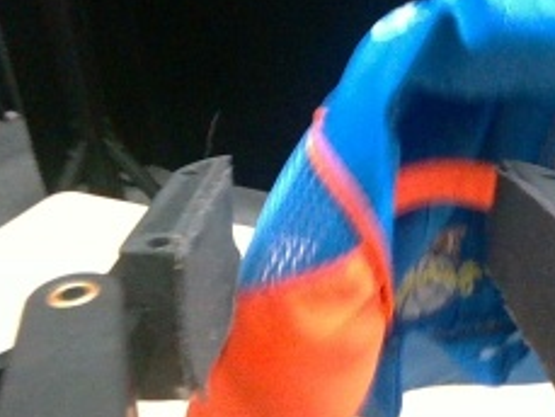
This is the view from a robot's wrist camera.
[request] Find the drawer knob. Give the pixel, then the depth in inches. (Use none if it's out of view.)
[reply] none
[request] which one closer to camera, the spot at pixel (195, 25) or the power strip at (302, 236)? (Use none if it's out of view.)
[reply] none
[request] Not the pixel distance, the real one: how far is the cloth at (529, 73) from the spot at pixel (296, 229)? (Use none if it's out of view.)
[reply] Somewhere around 2.0 inches.
